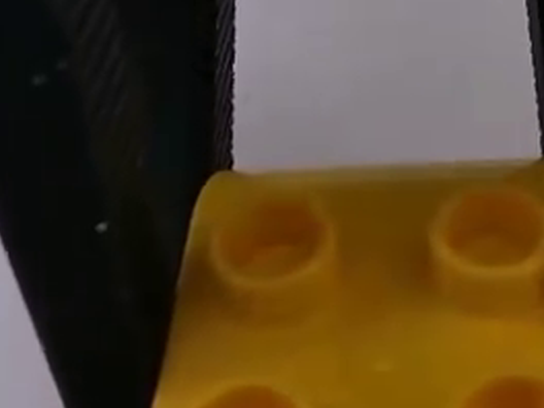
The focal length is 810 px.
[request] distance camera pixel (252, 62)
Answer in cm. Answer in a sentence.
[reply] I'd estimate 18.6 centimetres.
[request] distance camera pixel (409, 36)
Answer in cm. Answer in a sentence.
[reply] I'd estimate 18.5 centimetres.
[request] distance camera pixel (477, 141)
Answer in cm. Answer in a sentence.
[reply] I'd estimate 15.7 centimetres.
[request] distance camera pixel (530, 87)
Answer in cm. Answer in a sentence.
[reply] I'd estimate 16.6 centimetres.
[request] distance camera pixel (495, 1)
Answer in cm. Answer in a sentence.
[reply] I'd estimate 19.0 centimetres.
